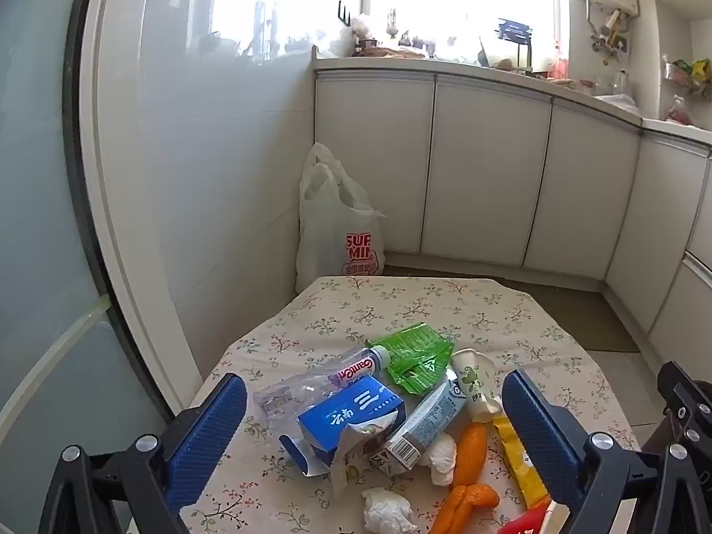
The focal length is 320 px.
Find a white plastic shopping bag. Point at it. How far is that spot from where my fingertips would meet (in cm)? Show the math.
Where the fingertips would meet: at (374, 370), depth ≈ 13.1 cm
White plastic shopping bag: at (337, 226), depth ≈ 92.3 cm
Forward = object depth − fingertip depth = 92.3 − 13.1 = 79.2 cm
Right of the fingertips ≈ -10.9 cm
Down from the fingertips ≈ -21.8 cm
Distance = √(forward² + right² + down²) = √(79.2² + (-10.9)² + (-21.8)²) = 82.9 cm
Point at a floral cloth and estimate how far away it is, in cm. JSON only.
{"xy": [330, 329], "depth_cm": 50.2}
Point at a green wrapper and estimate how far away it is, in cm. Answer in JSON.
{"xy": [417, 360], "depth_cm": 42.3}
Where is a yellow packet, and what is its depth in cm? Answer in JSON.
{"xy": [519, 462], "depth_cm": 28.3}
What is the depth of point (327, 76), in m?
0.87
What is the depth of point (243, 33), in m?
0.46
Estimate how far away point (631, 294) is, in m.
0.87
